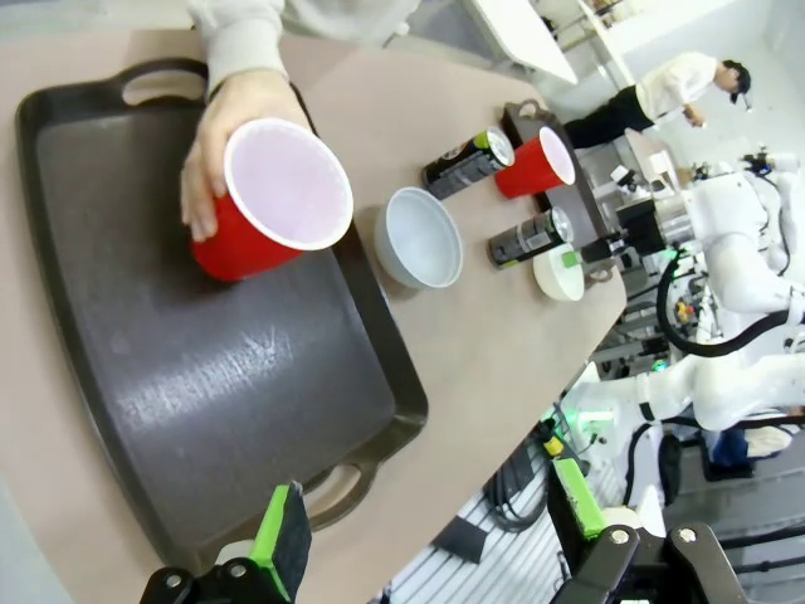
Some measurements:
If the image were cropped to keep only x >= width / 2, would the red cup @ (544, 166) be cut out?
=> no
For the tray @ (224, 393) to come late in a sideways sweep across the picture, which side should the sweep start on, right or left?
=> right
If you kept only the pixel columns with index below width / 2, would the red cup still be visible?
=> no
